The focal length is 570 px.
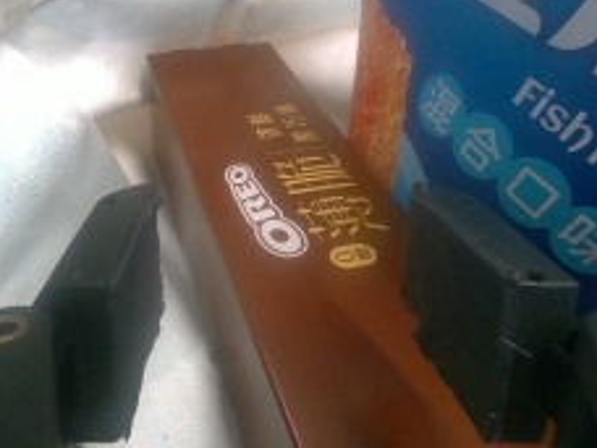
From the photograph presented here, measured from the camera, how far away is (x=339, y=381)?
0.329 ft

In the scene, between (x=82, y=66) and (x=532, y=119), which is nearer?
(x=532, y=119)

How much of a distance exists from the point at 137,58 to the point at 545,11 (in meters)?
0.144

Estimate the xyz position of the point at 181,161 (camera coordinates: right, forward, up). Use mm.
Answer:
(-37, 175, 20)

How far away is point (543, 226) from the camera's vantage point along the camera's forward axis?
12.4cm

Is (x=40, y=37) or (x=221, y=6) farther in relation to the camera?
(x=221, y=6)

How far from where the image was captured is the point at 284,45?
0.778 ft

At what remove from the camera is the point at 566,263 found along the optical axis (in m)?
0.123

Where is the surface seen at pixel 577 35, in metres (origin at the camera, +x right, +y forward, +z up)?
(0.051, 0.109, 0.035)

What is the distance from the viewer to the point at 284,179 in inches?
6.47

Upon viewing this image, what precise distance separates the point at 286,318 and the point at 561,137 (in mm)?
68

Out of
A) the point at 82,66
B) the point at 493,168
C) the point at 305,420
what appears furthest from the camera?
the point at 82,66

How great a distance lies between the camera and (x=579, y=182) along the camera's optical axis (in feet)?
0.377

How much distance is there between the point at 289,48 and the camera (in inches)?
9.35

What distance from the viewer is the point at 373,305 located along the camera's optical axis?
0.121 metres

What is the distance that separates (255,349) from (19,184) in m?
0.082

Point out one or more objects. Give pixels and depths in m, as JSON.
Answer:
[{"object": "box", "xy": [307, 315], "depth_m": 0.132}]
